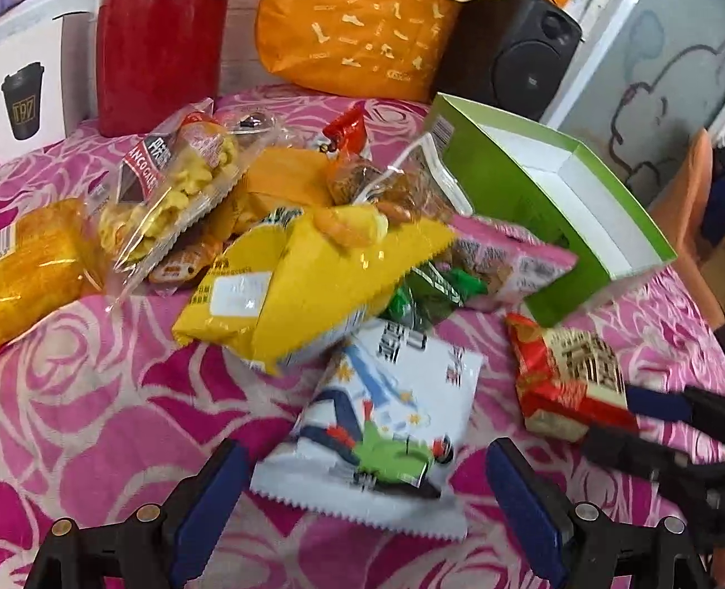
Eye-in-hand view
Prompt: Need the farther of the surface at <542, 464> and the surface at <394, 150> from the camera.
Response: the surface at <394, 150>

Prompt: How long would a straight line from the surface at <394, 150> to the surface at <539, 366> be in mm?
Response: about 242 millimetres

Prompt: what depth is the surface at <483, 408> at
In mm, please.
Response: about 161 millimetres

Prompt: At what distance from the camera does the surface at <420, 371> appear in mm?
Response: about 134 millimetres

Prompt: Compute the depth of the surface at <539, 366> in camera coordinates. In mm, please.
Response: about 159 millimetres

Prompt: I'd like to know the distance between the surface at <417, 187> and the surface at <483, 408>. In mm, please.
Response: about 131 millimetres

